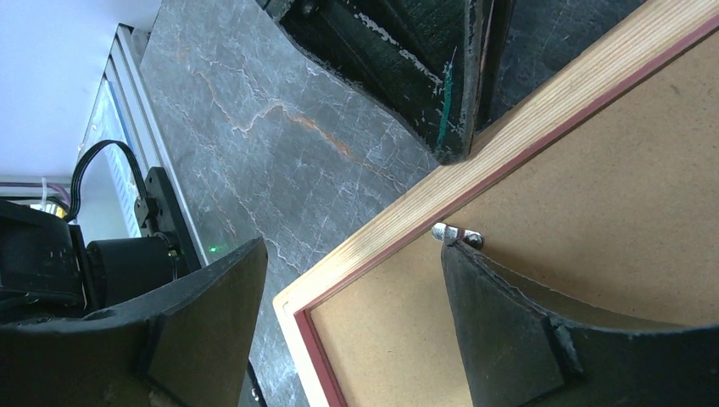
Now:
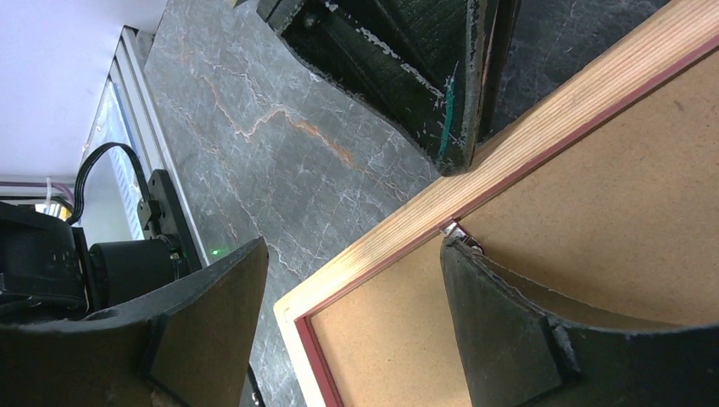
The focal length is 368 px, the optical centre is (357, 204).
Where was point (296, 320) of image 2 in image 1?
[295, 314]
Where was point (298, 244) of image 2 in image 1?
[296, 238]
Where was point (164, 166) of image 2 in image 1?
[161, 164]
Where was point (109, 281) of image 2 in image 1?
[107, 279]
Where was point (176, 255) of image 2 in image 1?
[174, 252]
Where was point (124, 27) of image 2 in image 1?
[119, 25]
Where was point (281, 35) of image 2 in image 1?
[279, 22]
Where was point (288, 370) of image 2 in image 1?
[288, 364]
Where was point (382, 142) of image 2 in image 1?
[380, 133]
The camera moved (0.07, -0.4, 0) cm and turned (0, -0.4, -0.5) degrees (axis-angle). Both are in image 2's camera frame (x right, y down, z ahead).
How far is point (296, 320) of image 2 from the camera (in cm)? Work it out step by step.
In image 1: (295, 314)
Lens distortion: small
Corrected for the turn = (295, 314) rotated by (0, 0.4, 0.5) degrees = (297, 313)
Parallax in y = 313 - 320 = -7 px, too small to triangulate
Estimated depth ≈ 20.6 cm
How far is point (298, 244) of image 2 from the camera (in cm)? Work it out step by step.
In image 1: (296, 238)
Lens distortion: small
Corrected for the turn = (296, 238) rotated by (0, 0.4, 0.5) degrees = (298, 237)
Parallax in y = 237 - 244 = -7 px, too small to triangulate
Estimated depth ≈ 23.3 cm
